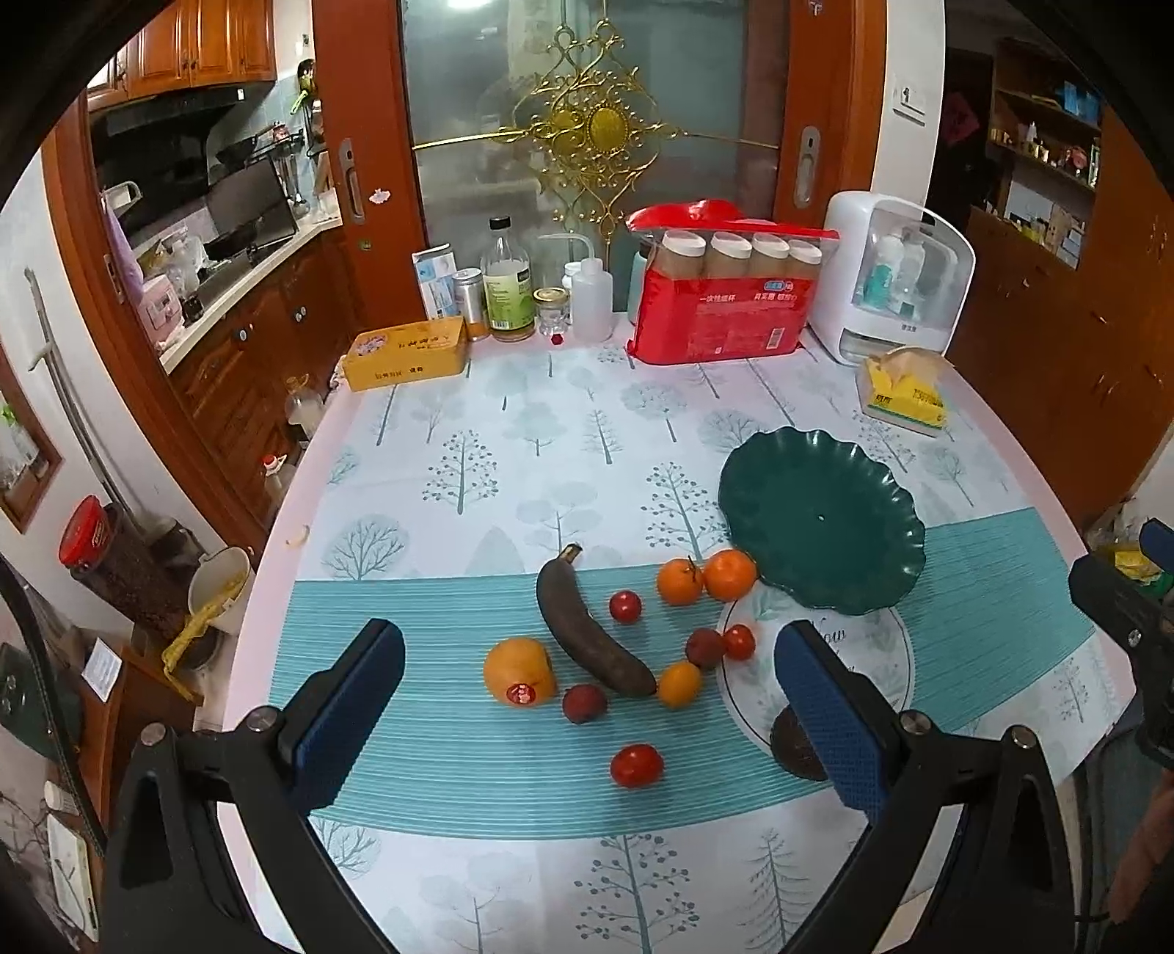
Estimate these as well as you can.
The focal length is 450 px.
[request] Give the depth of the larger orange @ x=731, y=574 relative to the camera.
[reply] 36.0 cm from the camera.
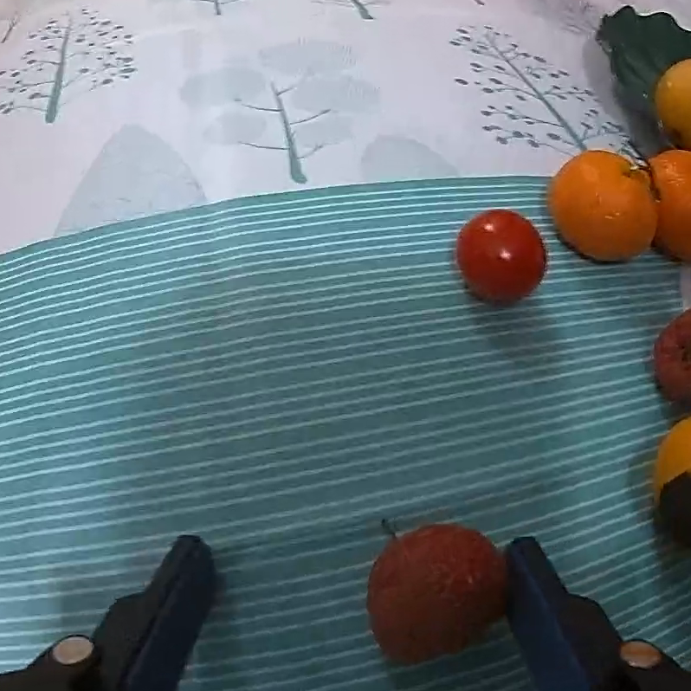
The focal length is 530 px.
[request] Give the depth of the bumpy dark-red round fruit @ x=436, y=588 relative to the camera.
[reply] 10.3 cm from the camera.
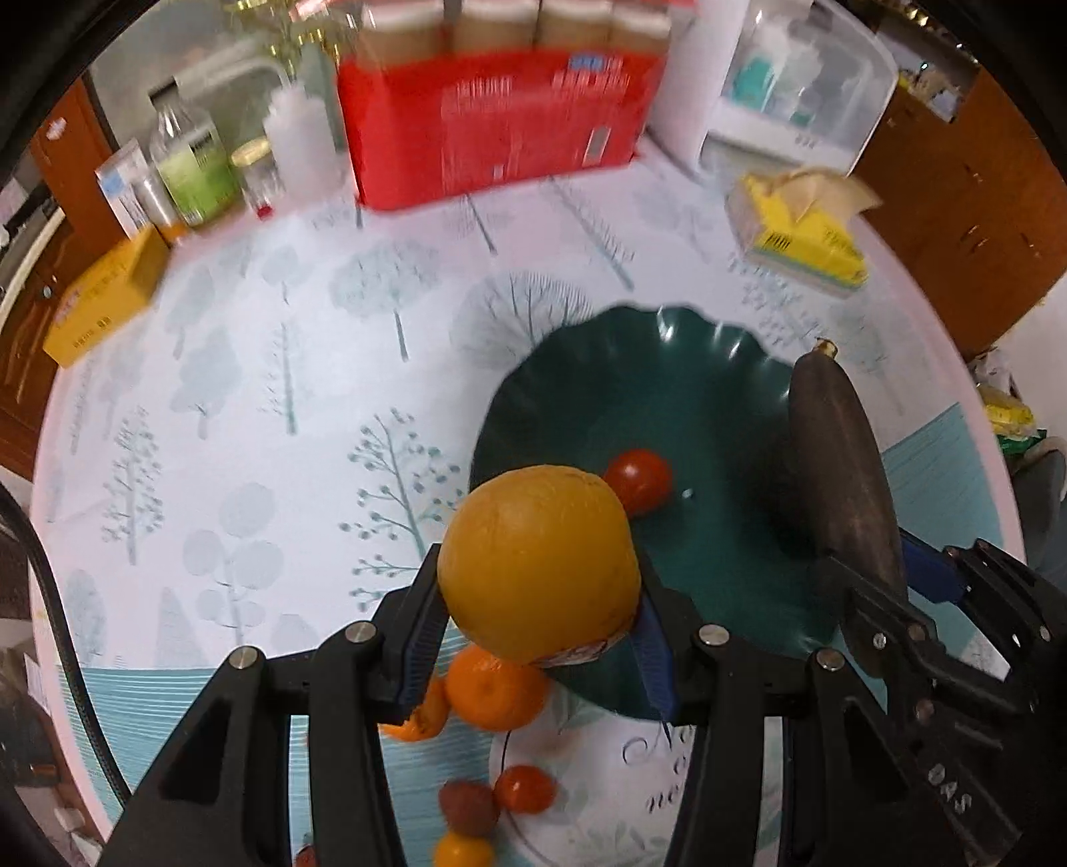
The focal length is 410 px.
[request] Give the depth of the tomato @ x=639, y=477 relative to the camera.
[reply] 19.4 cm from the camera.
